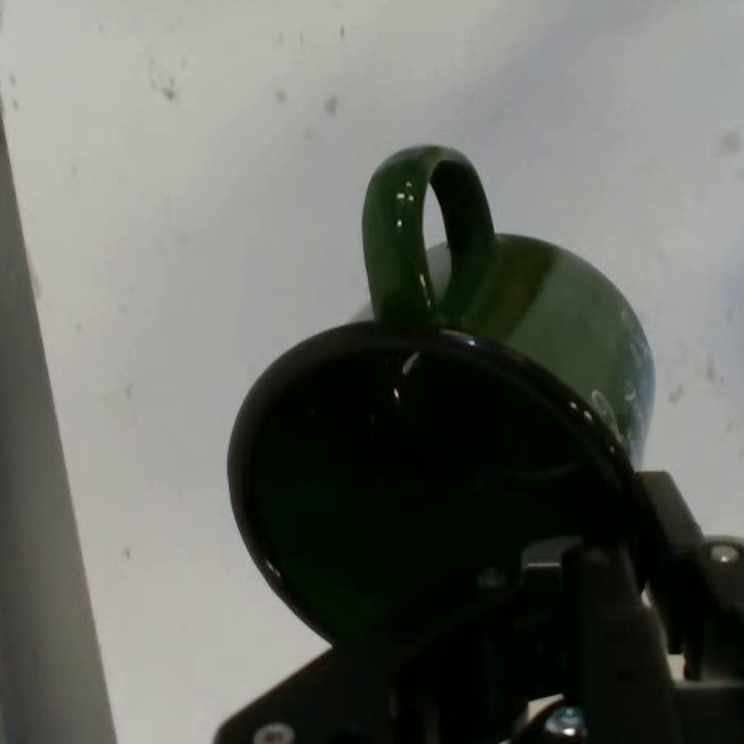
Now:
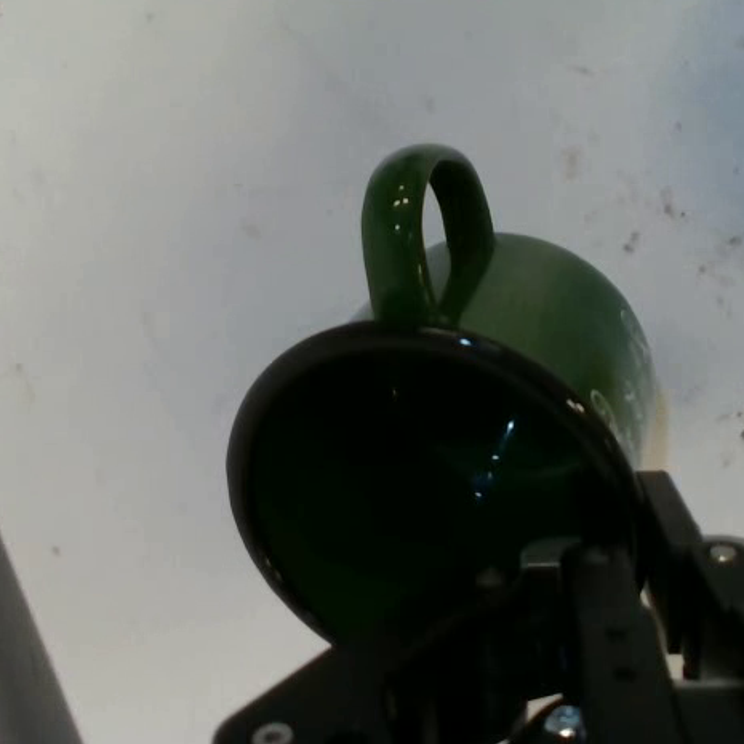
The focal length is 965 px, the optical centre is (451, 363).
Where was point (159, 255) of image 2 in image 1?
[276, 323]
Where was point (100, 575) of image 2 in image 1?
[159, 584]
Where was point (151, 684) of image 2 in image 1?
[184, 689]
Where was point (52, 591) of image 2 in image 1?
[111, 591]
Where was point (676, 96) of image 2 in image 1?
[732, 289]
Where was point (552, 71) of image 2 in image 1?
[637, 248]
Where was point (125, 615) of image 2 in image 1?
[175, 623]
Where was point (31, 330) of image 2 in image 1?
[147, 363]
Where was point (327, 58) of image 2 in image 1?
hidden
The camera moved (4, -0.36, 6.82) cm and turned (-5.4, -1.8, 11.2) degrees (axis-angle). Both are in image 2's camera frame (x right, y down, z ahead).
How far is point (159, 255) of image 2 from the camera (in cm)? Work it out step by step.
Same point in image 1: (276, 323)
Lens distortion: small
Corrected for the turn = (276, 323) rotated by (5.4, 1.8, -11.2) degrees = (293, 264)
Parallax in x = 293 - 159 = 134 px
Pixels from centre = 293 - 451 = -158 px
Depth = (focal length * move right - pixels from centre * move ahead) / parallax = (965 * 4 - (-158) * 6.82) / 134 = (3860 - (-1077.56)) / 134 = 4937.56 / 134 = 36.8 cm
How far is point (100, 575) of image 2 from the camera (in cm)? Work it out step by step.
Same point in image 1: (159, 584)
Lens distortion: small
Corrected for the turn = (159, 584) rotated by (5.4, 1.8, -11.2) degrees = (235, 537)
Parallax in x = 235 - 100 = 135 px
Pixels from centre = 235 - 451 = -216 px
Depth = (focal length * move right - pixels from centre * move ahead) / parallax = (965 * 4 - (-216) * 6.82) / 135 = (3860 - (-1473.12)) / 135 = 5333.12 / 135 = 39.5 cm
